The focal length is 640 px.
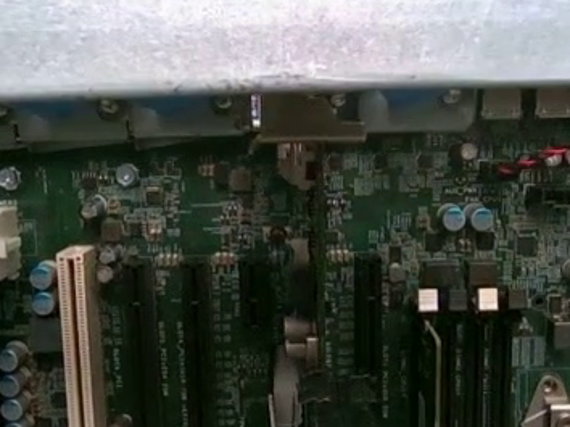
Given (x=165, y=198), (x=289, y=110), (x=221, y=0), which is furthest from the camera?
(x=165, y=198)

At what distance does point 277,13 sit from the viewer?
0.072m

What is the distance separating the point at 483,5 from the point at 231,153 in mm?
158

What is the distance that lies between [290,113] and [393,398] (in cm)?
15.4

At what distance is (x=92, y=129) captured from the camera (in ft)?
0.377

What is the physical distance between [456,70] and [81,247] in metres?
0.177

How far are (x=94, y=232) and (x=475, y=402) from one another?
151 mm

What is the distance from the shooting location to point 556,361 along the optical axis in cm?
23.1

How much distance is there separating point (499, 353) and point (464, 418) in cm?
2.8

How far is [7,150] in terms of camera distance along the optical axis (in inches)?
8.82

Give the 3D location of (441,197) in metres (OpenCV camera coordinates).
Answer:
(0.056, -0.006, 0.224)

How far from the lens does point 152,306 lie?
0.227 m

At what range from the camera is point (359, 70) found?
72 millimetres

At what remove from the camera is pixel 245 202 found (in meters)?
0.226

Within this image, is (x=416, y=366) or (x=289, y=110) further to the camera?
(x=416, y=366)

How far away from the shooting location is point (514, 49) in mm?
72

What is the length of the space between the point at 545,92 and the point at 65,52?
0.566 feet

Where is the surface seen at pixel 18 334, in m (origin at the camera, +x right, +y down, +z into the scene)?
(-0.096, 0.044, 0.232)

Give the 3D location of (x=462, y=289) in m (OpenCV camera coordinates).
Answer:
(0.060, 0.025, 0.212)

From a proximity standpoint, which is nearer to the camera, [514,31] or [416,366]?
[514,31]

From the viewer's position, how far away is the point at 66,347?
218mm

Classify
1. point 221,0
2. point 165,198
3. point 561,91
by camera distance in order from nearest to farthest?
point 221,0 → point 561,91 → point 165,198

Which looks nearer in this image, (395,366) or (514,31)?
(514,31)
